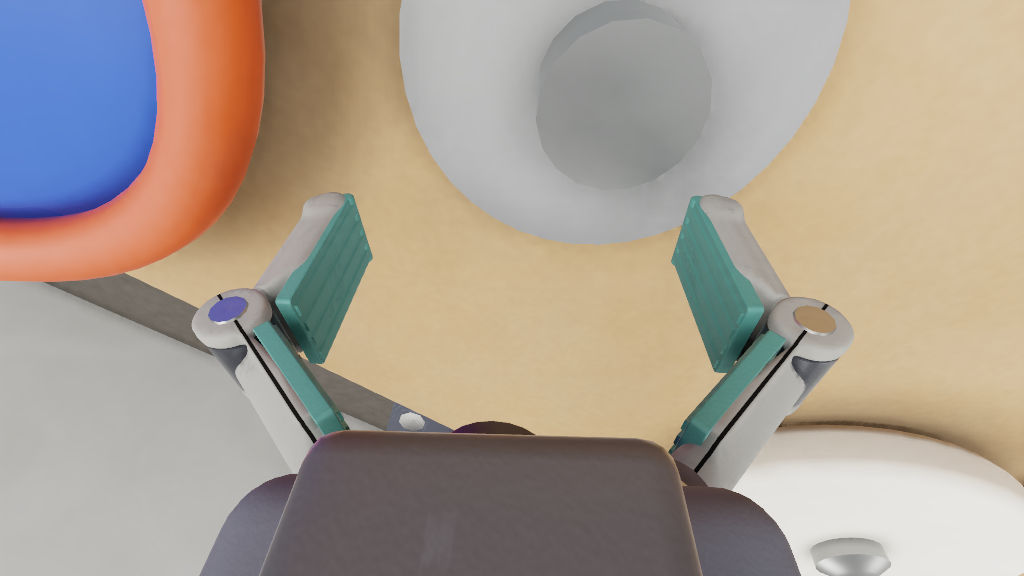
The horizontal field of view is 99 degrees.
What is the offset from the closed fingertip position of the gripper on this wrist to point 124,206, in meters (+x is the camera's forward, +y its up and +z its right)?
(-0.008, 0.005, -0.114)

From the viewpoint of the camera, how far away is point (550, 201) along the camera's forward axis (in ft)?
0.483

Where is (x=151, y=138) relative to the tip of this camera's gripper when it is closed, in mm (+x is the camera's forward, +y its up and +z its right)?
(-10, 24, -105)

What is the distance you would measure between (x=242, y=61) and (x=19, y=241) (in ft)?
0.360

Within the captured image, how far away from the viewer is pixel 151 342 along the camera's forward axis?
1531 millimetres

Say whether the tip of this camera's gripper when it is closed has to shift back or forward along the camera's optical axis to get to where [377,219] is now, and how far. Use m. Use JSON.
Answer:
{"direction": "forward", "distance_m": 0.048}

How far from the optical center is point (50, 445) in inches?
48.71

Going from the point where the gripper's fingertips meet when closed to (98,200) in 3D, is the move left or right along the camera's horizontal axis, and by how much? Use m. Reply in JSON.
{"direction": "left", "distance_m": 0.137}

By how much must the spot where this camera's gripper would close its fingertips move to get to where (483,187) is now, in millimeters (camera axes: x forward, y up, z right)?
(13, 15, -12)

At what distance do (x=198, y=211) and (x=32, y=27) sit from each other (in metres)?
0.052

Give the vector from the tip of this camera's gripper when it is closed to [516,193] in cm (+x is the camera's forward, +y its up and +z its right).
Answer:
(1.1, 1.2, -0.1)

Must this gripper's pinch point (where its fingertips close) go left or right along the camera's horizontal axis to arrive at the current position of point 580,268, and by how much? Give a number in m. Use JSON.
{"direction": "right", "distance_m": 0.028}

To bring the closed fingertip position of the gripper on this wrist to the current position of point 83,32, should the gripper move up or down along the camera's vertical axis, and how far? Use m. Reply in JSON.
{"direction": "up", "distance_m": 0.042}

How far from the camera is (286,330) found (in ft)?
0.359

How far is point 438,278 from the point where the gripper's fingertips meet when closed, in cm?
8.0

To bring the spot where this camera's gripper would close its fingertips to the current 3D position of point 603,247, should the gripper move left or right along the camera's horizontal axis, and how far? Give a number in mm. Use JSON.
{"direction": "right", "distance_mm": 37}

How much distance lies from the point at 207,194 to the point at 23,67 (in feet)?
0.168

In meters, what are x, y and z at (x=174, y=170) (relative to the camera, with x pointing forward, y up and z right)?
(0.114, 0.030, -0.087)

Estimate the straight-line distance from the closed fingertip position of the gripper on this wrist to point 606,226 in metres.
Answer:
0.037

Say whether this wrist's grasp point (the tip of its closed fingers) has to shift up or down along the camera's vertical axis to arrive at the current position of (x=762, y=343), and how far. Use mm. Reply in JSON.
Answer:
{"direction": "down", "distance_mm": 30}
